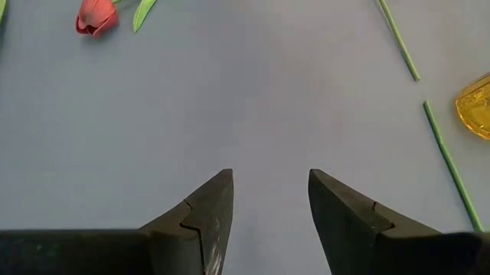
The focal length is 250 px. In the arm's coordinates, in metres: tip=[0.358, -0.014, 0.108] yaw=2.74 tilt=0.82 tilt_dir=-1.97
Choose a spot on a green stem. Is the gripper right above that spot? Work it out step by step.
Green stem: at (456, 178)
Going straight down, the gripper lands at: (261, 218)
Offset right in the picture: about 0.177 m
Offset up in the picture: about 0.034 m
Picture right, in the arm's axes = (cos(yaw), sin(yaw)) = (cos(2.74), sin(2.74)) = (-0.920, 0.391)
Picture up, in the arm's axes = (-sin(yaw), cos(yaw)) = (-0.391, -0.920)
Move = offset right * picture right + offset up * picture up = 0.177 * (-0.920, 0.391) + 0.034 * (-0.391, -0.920) = (-0.176, 0.038) m
Goal = tip + move = (0.358, -0.014) + (-0.176, 0.038) = (0.182, 0.024) m
Distance to move = sqrt((-0.176)^2 + 0.038^2) = 0.180 m
Lined up (within 0.02 m)? 0.180 >= 0.02, so no
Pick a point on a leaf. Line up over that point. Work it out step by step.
Leaf: at (142, 14)
Going straight down, the gripper lands at: (261, 218)
Offset right in the picture: about -0.138 m
Offset up in the picture: about 0.228 m
Picture right, in the arm's axes = (cos(yaw), sin(yaw)) = (cos(2.74), sin(2.74)) = (-0.920, 0.391)
Picture up, in the arm's axes = (-sin(yaw), cos(yaw)) = (-0.391, -0.920)
Move = offset right * picture right + offset up * picture up = -0.138 * (-0.920, 0.391) + 0.228 * (-0.391, -0.920) = (0.038, -0.264) m
Goal = tip + move = (0.358, -0.014) + (0.038, -0.264) = (0.396, -0.278) m
Distance to move = sqrt(0.038^2 + (-0.264)^2) = 0.267 m
Lined up to begin with (within 0.02 m)? 0.267 >= 0.02, so no
